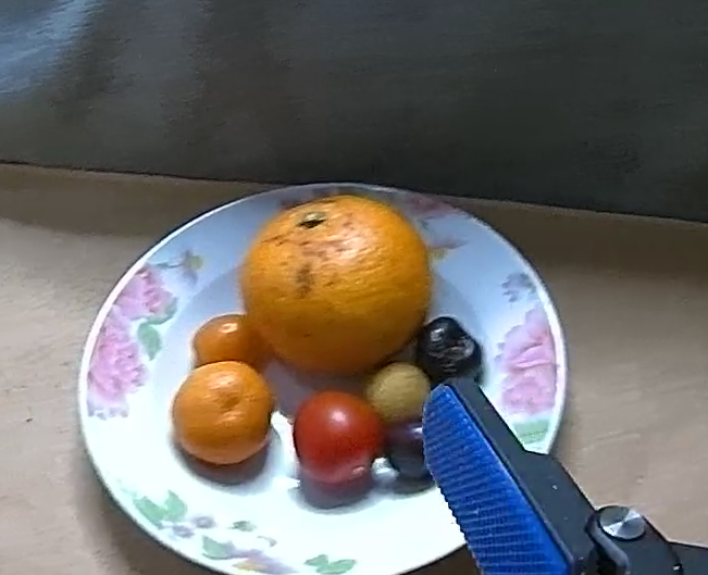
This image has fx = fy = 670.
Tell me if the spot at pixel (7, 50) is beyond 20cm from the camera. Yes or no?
Yes.
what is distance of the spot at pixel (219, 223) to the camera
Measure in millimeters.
290mm.
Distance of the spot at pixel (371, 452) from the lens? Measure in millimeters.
222mm.
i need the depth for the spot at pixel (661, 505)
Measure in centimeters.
22.2cm.
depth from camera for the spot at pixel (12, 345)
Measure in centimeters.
28.0cm.
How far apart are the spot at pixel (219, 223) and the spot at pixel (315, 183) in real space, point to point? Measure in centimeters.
5.1cm.
